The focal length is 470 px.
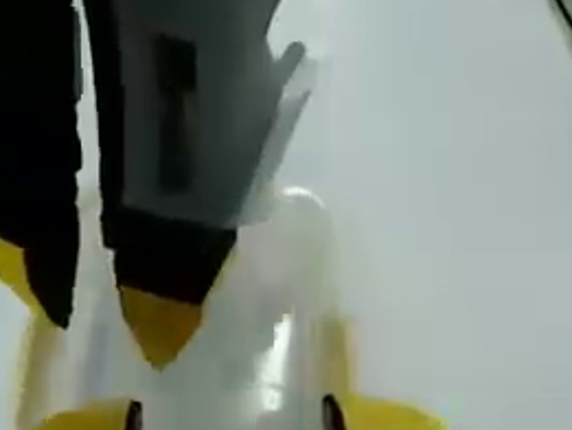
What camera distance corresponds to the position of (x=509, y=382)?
222mm

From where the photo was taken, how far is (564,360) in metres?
0.227

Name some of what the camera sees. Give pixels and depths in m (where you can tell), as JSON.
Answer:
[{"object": "clear plastic container", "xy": [261, 314]}, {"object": "white table", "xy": [485, 205], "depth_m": 0.270}]

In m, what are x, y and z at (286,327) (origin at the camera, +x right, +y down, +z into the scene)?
(0.001, 0.057, 0.232)

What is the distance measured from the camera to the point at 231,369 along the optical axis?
0.220 metres

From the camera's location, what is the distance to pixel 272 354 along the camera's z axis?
0.739 ft

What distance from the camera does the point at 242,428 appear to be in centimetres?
20.7

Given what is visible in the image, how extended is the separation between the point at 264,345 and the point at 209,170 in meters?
0.171

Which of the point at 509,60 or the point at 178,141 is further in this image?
the point at 509,60

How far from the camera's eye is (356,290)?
24.3 centimetres

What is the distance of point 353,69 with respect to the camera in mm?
314

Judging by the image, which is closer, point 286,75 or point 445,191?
point 286,75

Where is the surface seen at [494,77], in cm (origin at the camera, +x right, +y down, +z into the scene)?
(16.1, -10.1, 32.0)

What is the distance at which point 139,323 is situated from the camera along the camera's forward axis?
10.2 centimetres

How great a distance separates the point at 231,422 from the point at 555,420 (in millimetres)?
178

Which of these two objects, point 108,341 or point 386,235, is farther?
point 386,235

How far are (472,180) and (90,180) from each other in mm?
235

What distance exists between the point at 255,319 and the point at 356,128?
136 millimetres
